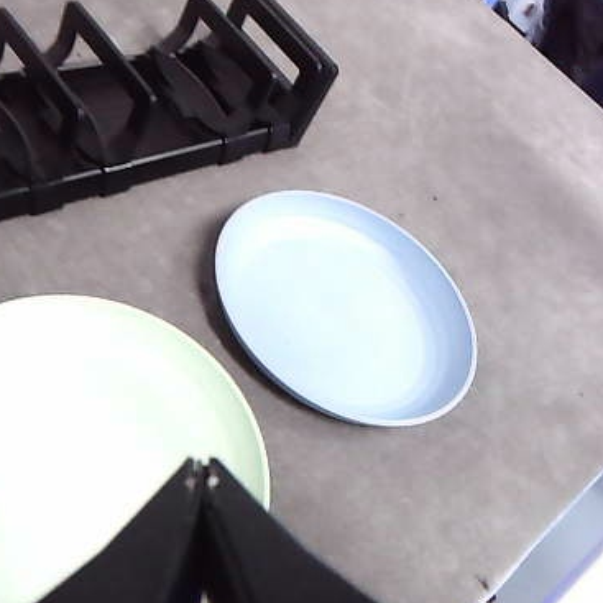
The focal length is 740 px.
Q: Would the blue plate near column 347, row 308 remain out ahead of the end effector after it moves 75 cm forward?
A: Nope.
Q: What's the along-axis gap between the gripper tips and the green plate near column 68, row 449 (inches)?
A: 9.4 in.
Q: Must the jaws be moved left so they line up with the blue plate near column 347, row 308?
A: Nope.
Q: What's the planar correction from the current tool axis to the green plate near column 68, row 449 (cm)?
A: Left: 7.2 cm / down: 12.7 cm.
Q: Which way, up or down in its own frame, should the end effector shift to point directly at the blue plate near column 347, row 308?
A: Down.
